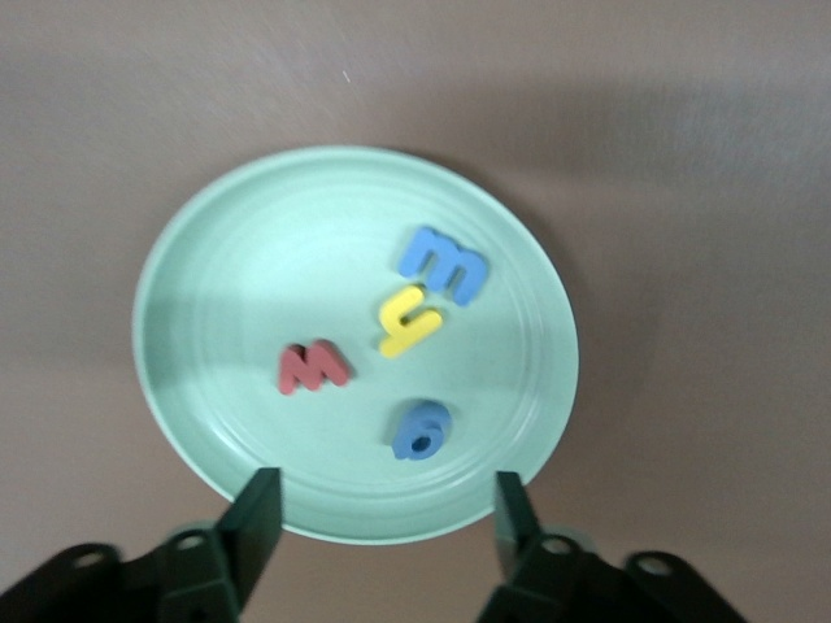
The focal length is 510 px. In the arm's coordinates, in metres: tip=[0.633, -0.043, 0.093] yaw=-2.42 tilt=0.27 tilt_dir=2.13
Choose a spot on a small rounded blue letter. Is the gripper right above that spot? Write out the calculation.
Small rounded blue letter: pixel (421, 428)
Where the gripper would land: (406, 376)
Error right in the image ≈ 0.007 m
Error up in the image ≈ -0.026 m
Image right, in the arm's axes = (cos(yaw), sin(yaw)) = (cos(-2.42), sin(-2.42)) = (-0.751, -0.661)
Image up, in the arm's axes = (-sin(yaw), cos(yaw)) = (0.661, -0.751)
Move = error right × image right + error up × image up = 0.007 × (-0.751, -0.661) + (-0.026) × (0.661, -0.751) = (-0.022, 0.015) m
Goal = tip + move = (0.633, -0.043) + (-0.022, 0.015) = (0.611, -0.028) m
Length of the move = √((-0.022)² + 0.015²) = 0.027 m
Lined up (within 0.02 m)? 0.027 ≥ 0.02, so no
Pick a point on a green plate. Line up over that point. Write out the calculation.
Green plate: pixel (196, 260)
Where the gripper would land: (406, 376)
Error right in the image ≈ -0.092 m
Error up in the image ≈ 0.064 m
Image right, in the arm's axes = (cos(yaw), sin(yaw)) = (cos(-2.42), sin(-2.42)) = (-0.751, -0.661)
Image up, in the arm's axes = (-sin(yaw), cos(yaw)) = (0.661, -0.751)
Move = error right × image right + error up × image up = -0.092 × (-0.751, -0.661) + 0.064 × (0.661, -0.751) = (0.111, 0.013) m
Goal = tip + move = (0.633, -0.043) + (0.111, 0.013) = (0.744, -0.030) m
Length of the move = √(0.111² + 0.013²) = 0.112 m
Lined up before the move (within 0.02 m)? 0.112 ≥ 0.02, so no
